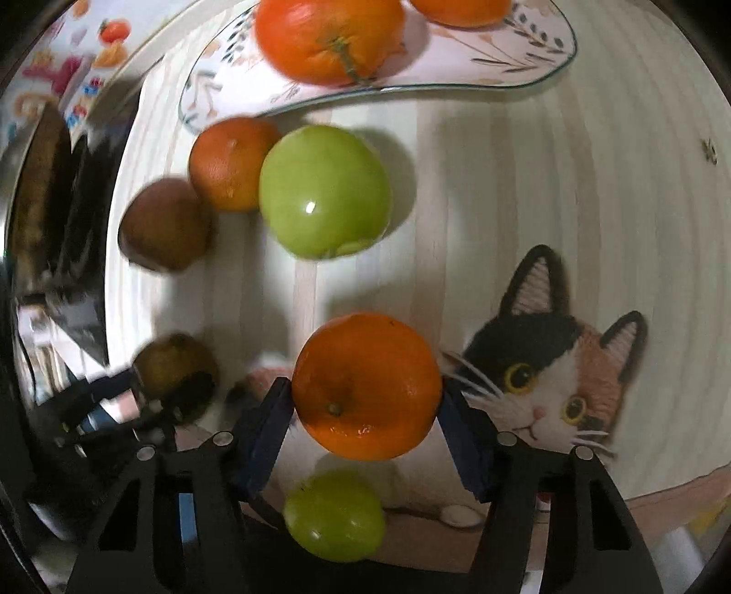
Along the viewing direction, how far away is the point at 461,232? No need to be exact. From the viewpoint of this photo, the point at 461,232 is 123 millimetres away.
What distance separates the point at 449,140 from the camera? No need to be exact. The point at 449,140 lies at roughly 119 millimetres from the camera.
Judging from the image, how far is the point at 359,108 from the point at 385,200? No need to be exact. The point at 359,108 and the point at 385,200 are 78 millimetres apart.
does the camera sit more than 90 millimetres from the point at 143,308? Yes
